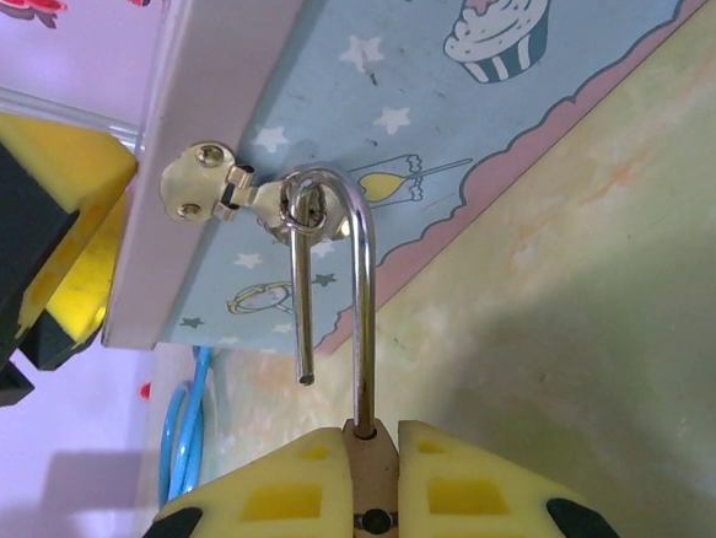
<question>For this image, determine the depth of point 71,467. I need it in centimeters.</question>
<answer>61.1 cm</answer>
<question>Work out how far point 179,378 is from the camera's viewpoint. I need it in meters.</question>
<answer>0.440 m</answer>
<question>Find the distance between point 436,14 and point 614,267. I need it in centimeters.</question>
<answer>5.2 cm</answer>
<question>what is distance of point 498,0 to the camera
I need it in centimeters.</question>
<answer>7.1 cm</answer>
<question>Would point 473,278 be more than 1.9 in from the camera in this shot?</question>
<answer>Yes</answer>
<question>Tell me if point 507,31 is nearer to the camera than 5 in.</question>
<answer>Yes</answer>
